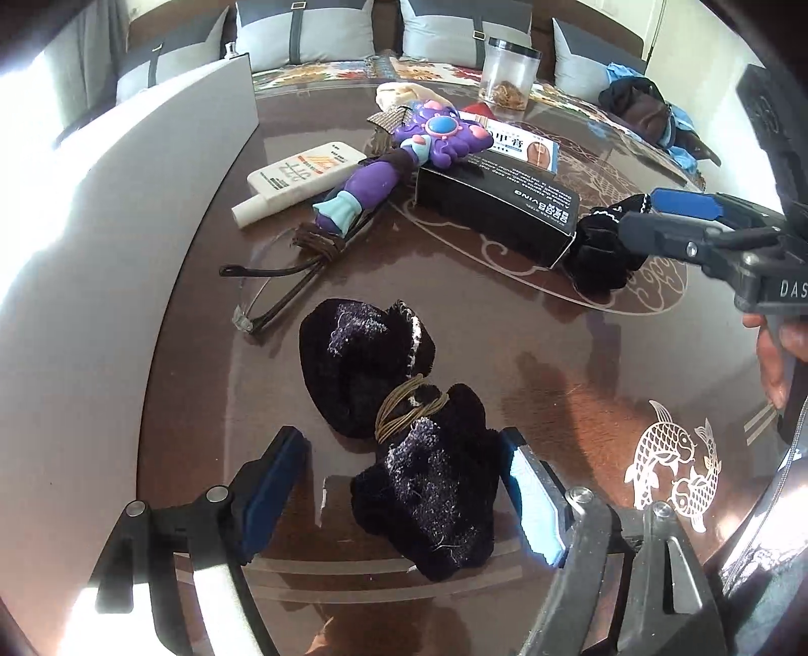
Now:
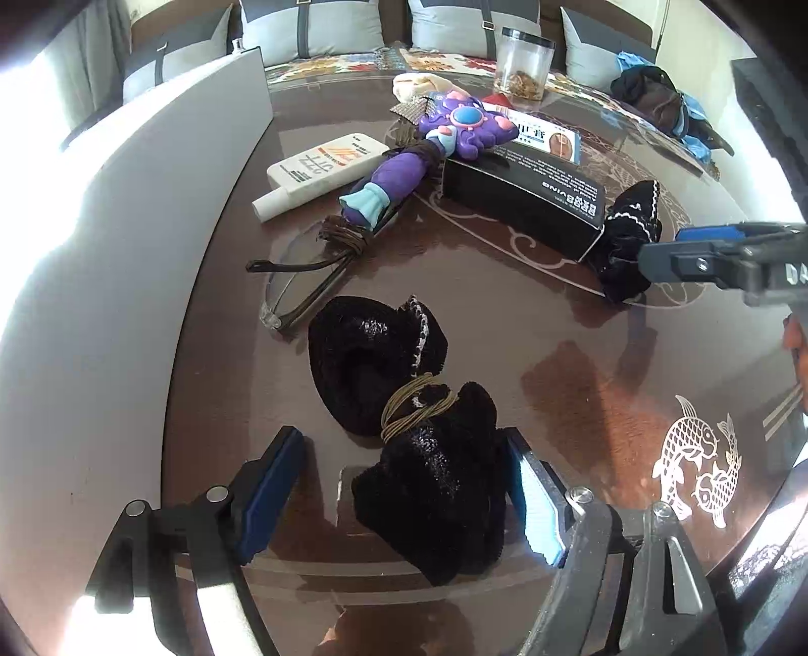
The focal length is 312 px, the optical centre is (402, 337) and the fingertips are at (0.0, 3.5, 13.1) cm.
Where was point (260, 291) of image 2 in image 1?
[236, 296]
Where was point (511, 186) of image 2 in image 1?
[483, 194]
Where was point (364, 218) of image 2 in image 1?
[336, 225]
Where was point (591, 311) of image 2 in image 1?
[562, 317]
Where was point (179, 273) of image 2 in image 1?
[158, 276]
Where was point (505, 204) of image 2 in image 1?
[477, 212]
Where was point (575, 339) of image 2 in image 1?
[545, 346]
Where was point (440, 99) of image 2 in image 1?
[417, 108]
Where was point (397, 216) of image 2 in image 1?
[370, 224]
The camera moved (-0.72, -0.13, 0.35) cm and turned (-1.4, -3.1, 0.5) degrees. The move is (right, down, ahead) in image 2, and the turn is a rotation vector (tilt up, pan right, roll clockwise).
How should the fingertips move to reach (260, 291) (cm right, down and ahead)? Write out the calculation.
Same point in image 1: (236, 296)
Lens distortion: too large to triangulate
Estimated depth ~ 15.6 cm
Right of the camera ~ -7.7 cm
Down from the camera ~ -2.5 cm
Offset = (right, down, depth) - fingertips = (-7.7, -2.5, 15.6) - (0.0, 3.5, 13.1) = (-7.7, -6.0, 2.5) cm
Between the fingers? no
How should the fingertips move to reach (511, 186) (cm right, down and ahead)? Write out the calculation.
Same point in image 1: (483, 194)
Lens distortion: too large to triangulate
Estimated depth ~ 16.1 cm
Right of the camera ~ 6.5 cm
Down from the camera ~ -9.0 cm
Offset = (right, down, depth) - fingertips = (6.5, -9.0, 16.1) - (0.0, 3.5, 13.1) = (6.5, -12.5, 3.0) cm
Between the fingers? no
